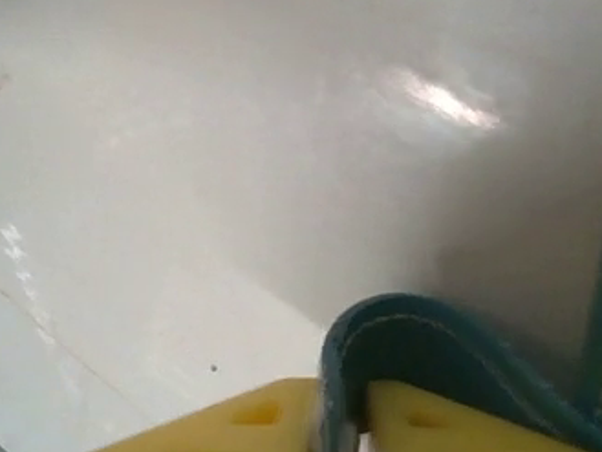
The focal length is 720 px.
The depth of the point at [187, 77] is 0.104 meters.
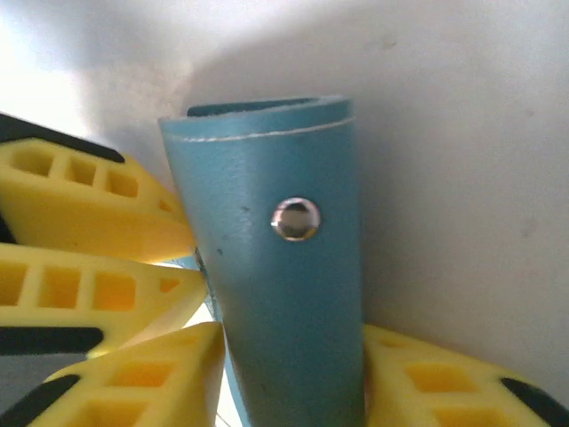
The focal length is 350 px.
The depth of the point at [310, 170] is 0.057 meters.
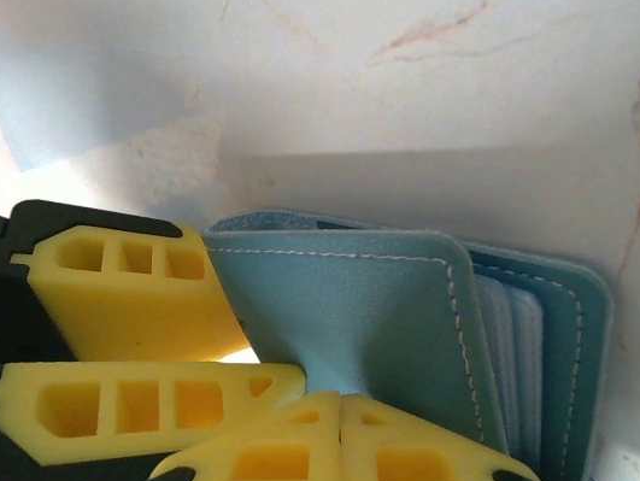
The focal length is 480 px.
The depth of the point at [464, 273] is 0.067 meters.
